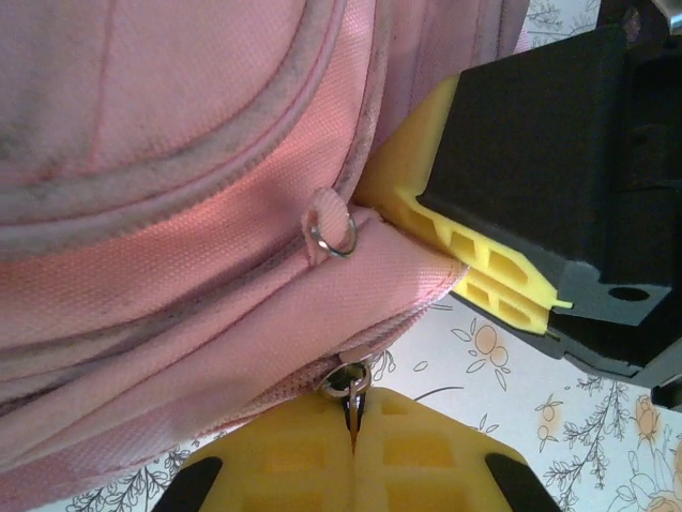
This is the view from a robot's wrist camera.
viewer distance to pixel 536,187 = 0.077 m.
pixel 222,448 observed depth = 0.067 m.
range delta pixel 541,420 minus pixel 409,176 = 0.092 m.
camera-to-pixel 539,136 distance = 0.081 m.
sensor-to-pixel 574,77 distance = 0.083 m.
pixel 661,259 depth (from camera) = 0.069 m.
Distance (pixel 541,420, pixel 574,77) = 0.155 m.
